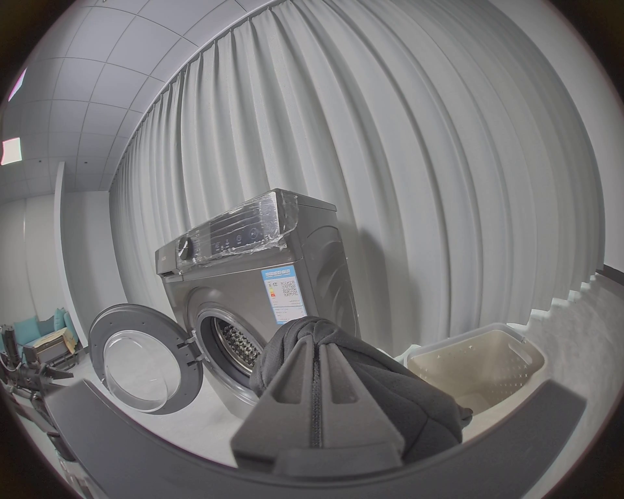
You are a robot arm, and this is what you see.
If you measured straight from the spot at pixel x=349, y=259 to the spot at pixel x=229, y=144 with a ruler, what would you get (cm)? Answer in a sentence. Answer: The distance separating the spot at pixel x=349, y=259 and the spot at pixel x=229, y=144 is roughly 103.2 cm.
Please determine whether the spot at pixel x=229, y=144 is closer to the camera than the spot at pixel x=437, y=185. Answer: No
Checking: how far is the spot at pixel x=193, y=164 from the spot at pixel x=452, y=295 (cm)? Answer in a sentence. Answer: The straight-line distance between the spot at pixel x=193, y=164 and the spot at pixel x=452, y=295 is 182.3 cm.
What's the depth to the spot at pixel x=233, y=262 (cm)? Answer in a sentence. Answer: The spot at pixel x=233, y=262 lies at roughly 31.5 cm from the camera.
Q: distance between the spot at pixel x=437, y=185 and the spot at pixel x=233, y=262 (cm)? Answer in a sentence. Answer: Taking depth into account, the spot at pixel x=437, y=185 and the spot at pixel x=233, y=262 are 83.8 cm apart.
